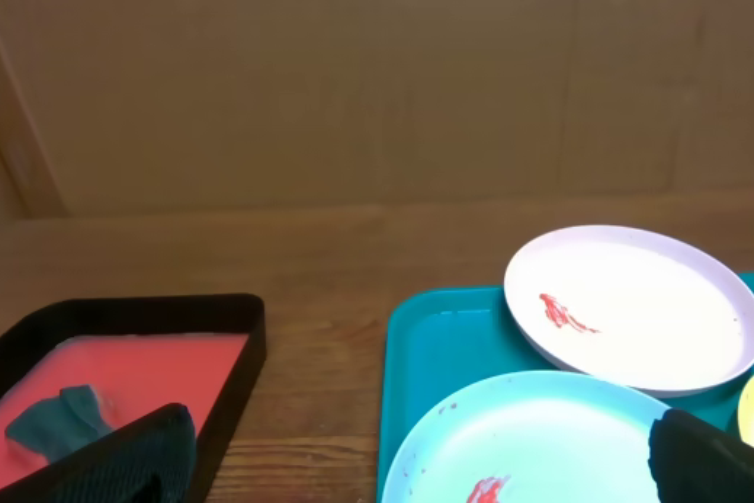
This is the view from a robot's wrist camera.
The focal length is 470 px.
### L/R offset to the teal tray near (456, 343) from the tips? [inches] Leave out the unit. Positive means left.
-1.0

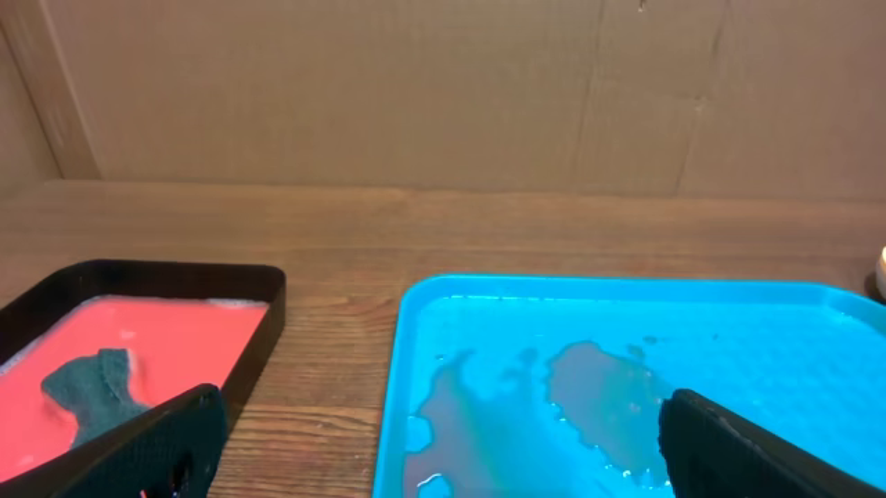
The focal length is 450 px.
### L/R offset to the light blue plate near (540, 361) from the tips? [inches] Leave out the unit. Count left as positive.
-2.8

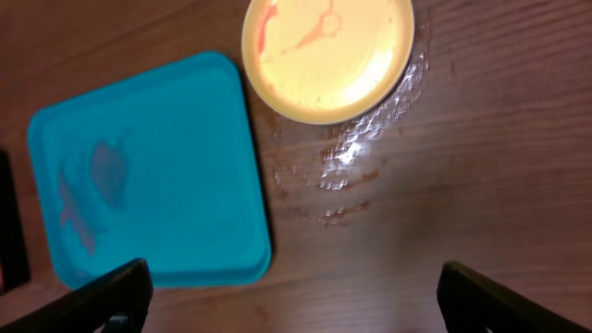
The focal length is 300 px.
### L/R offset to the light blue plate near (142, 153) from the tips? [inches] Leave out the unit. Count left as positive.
8.9

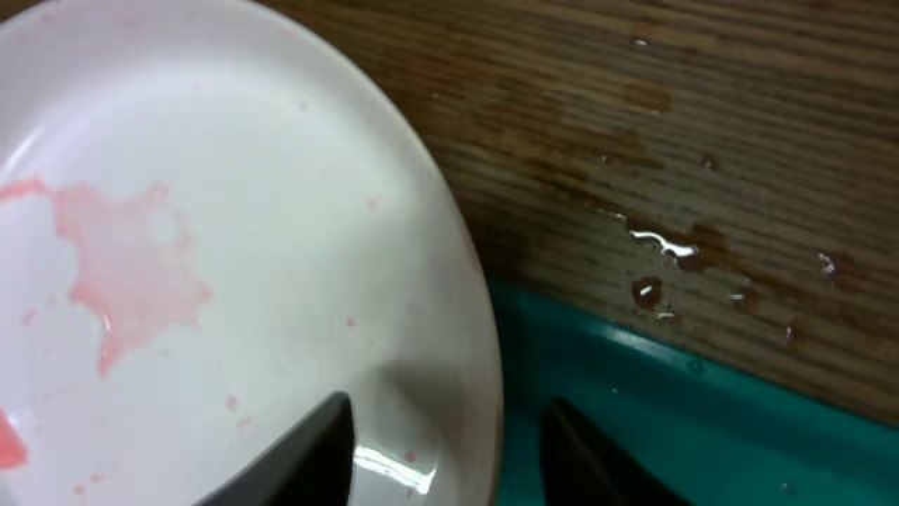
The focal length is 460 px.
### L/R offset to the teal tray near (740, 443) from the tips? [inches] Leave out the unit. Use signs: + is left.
-2.7

